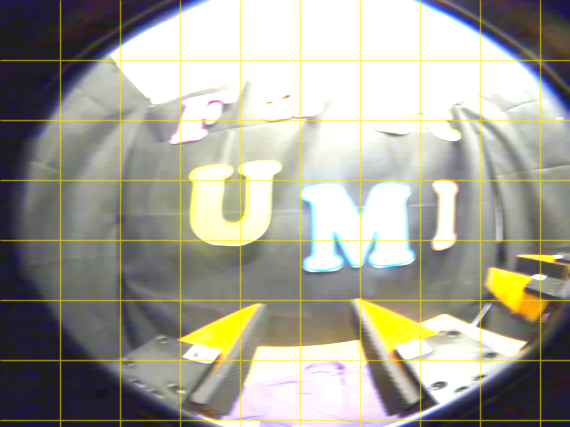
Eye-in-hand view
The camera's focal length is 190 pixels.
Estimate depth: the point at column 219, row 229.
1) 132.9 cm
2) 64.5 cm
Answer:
2)
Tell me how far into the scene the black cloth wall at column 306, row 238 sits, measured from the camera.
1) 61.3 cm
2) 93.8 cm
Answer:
1)
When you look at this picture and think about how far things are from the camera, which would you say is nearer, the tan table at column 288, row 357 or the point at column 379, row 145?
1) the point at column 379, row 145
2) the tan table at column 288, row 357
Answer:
2)
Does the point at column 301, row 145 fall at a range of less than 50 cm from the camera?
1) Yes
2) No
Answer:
2)
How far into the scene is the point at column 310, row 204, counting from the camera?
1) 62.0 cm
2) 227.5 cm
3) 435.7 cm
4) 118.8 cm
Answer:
1)
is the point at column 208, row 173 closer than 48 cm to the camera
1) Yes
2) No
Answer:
2)
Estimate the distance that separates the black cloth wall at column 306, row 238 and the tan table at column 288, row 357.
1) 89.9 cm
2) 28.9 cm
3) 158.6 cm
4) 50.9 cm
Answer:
4)
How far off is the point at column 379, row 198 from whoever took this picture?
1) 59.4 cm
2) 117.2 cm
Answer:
1)
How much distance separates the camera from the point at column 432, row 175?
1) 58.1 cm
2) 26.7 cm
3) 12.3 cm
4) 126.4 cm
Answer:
1)
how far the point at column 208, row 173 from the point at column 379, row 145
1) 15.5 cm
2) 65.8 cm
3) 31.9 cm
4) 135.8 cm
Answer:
2)
